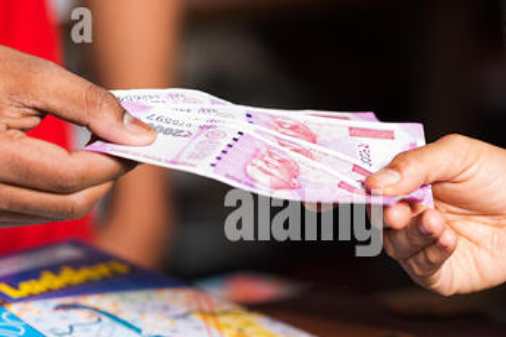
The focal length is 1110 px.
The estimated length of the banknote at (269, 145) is 157 mm.
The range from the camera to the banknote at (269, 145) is 509 mm.
